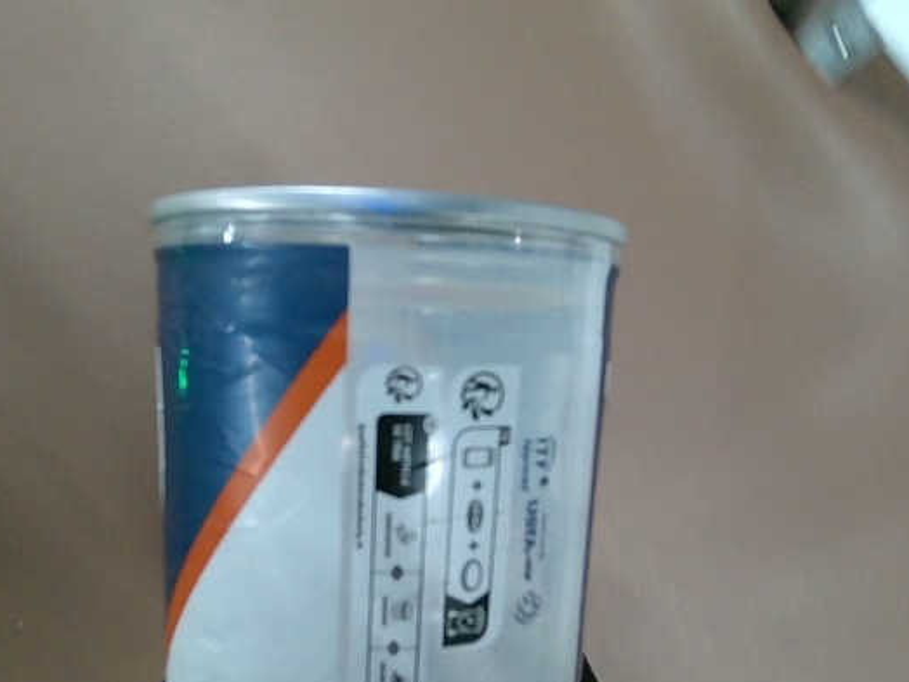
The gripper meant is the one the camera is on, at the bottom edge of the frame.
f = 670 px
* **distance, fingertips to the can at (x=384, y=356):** 0.103 m
